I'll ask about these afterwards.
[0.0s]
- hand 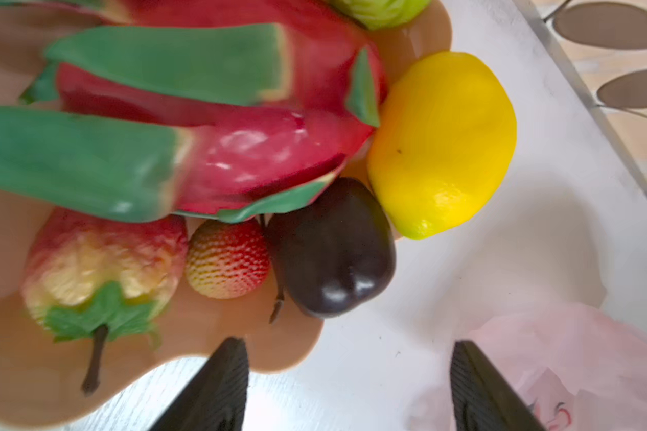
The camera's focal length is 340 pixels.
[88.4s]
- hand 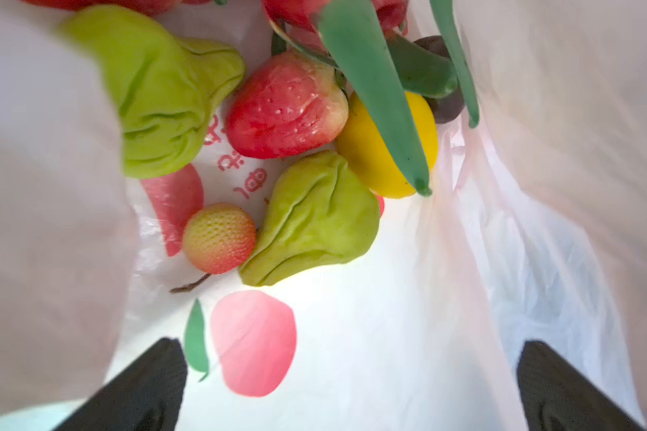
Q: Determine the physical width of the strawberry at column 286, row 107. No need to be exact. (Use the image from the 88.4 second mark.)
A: 0.07 m
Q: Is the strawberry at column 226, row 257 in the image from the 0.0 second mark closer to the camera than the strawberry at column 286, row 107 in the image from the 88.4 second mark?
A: yes
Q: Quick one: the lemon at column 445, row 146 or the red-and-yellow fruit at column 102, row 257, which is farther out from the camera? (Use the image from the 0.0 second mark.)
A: the lemon
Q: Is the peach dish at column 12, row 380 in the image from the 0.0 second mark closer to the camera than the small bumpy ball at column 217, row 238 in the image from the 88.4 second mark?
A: yes
